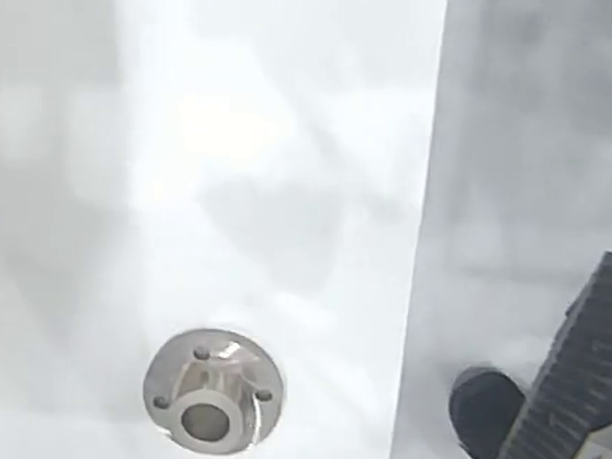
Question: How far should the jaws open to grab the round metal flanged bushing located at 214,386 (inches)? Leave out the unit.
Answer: 2

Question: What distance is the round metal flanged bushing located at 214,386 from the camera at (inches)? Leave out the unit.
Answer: 10

